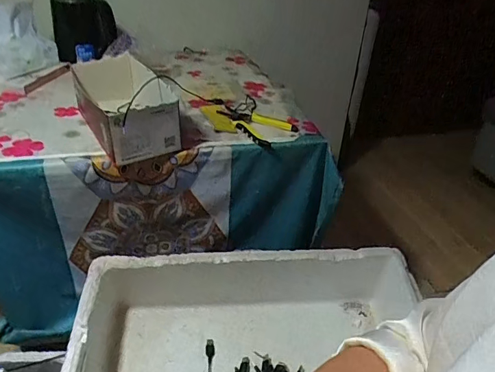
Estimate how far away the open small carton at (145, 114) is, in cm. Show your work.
Edge pixels: (117, 56), (141, 161)
True span across the line of sight ~ 20.4 cm
Apparent span = sqrt((141 - 117)**2 + (161 - 56)**2) = 108 px
Focal length ~ 420 px
Distance = focal length * true span / apparent span = 420 * 20.4 / 108 = 79.3 cm
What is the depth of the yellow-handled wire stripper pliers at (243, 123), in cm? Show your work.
Edge pixels: (201, 106), (297, 132)
True span across the line of sight ~ 20.2 cm
Apparent span = sqrt((297 - 201)**2 + (132 - 106)**2) = 99 px
Distance = focal length * true span / apparent span = 420 * 20.2 / 99 = 85.7 cm
